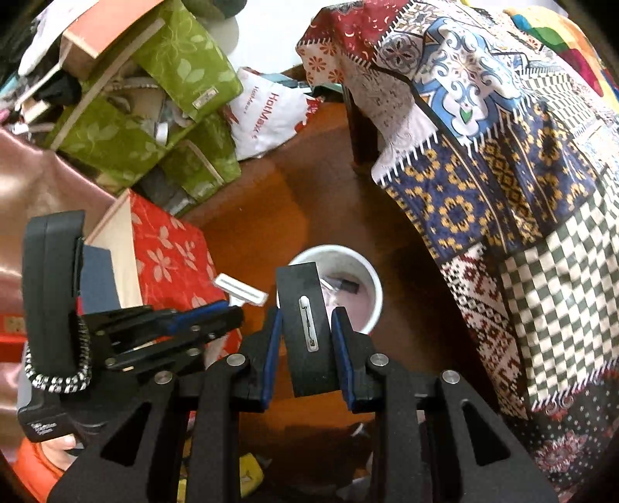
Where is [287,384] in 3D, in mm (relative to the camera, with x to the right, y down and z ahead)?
(-39, 341, 565)

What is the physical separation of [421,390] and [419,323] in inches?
20.67

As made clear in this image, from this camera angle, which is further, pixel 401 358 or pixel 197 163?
pixel 197 163

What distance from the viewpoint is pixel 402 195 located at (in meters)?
0.251

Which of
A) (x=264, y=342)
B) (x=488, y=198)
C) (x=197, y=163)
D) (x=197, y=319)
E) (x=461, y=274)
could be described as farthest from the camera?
(x=197, y=163)

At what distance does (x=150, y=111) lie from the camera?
0.371 meters

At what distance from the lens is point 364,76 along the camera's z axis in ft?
0.862

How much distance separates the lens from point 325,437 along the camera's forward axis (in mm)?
498

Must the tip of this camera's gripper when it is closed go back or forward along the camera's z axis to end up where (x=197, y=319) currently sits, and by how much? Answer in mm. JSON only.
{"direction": "forward", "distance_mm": 21}

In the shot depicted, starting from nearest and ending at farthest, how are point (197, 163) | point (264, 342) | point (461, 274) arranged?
point (264, 342), point (461, 274), point (197, 163)

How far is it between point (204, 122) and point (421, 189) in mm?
601

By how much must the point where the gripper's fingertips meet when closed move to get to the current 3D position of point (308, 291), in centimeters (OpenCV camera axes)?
(0.2, -1.7, 0.0)

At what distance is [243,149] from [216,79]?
36.6 centimetres

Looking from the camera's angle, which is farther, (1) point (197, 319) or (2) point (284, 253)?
(2) point (284, 253)

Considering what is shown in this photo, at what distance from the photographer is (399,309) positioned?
21.17 inches

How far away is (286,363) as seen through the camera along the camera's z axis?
1.912 feet

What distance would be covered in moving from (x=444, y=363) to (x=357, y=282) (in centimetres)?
31.0

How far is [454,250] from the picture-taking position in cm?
23.8

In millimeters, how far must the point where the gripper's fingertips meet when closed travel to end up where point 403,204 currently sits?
198

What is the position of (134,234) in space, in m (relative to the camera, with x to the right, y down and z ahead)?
(-0.349, -0.044, 0.408)

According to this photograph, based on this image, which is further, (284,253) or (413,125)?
(284,253)

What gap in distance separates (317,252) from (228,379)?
37.0 cm

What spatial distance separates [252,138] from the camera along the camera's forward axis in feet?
2.322

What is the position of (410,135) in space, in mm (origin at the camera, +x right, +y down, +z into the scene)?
(110, -123, 203)

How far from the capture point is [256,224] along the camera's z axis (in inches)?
27.80

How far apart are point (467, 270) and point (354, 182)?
48.0 centimetres

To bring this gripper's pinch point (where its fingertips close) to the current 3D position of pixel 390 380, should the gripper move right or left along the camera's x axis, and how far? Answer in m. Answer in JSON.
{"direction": "right", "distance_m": 0.028}
